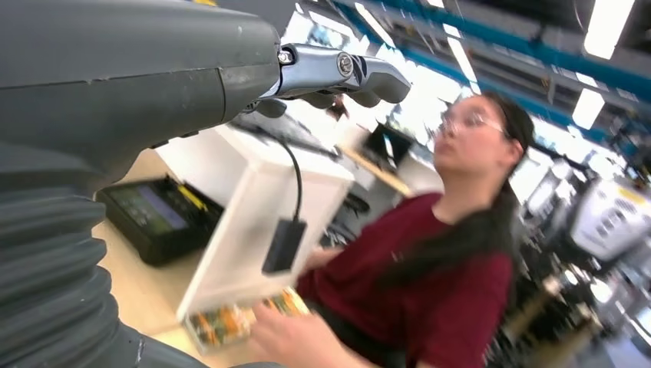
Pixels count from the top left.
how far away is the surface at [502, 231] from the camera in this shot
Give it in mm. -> about 619 millimeters
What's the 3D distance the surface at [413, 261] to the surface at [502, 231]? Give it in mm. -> about 175 millimeters
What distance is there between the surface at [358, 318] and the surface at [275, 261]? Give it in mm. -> about 388 millimeters
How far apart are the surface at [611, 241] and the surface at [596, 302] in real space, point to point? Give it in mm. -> about 328 millimeters
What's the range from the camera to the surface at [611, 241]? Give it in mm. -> about 1480 millimeters
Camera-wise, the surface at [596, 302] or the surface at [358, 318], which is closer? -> the surface at [358, 318]
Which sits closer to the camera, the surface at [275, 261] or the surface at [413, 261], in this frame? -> the surface at [275, 261]
